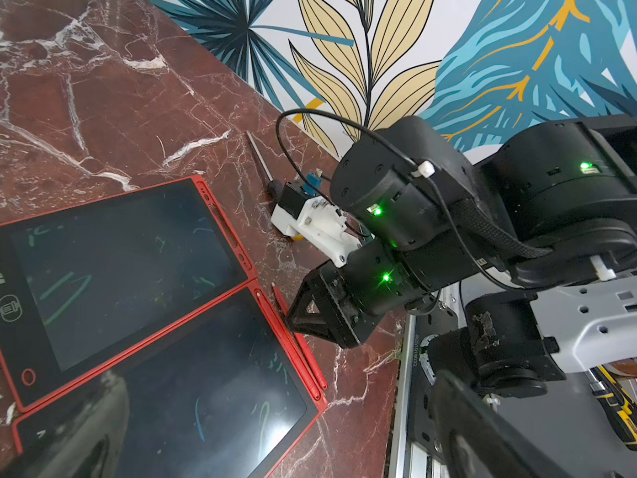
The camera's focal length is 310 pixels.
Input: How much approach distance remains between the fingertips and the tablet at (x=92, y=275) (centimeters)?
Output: 16.1 cm.
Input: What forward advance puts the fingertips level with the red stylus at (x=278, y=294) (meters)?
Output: 0.219 m.
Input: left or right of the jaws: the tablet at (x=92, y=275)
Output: Left.
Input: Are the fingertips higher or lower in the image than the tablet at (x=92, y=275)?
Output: Lower.
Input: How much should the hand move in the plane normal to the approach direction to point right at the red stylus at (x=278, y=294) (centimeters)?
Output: Left 0.1 cm, down 15.9 cm.
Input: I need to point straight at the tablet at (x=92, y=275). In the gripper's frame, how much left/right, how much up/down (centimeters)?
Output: Left 16.9 cm, down 8.7 cm.
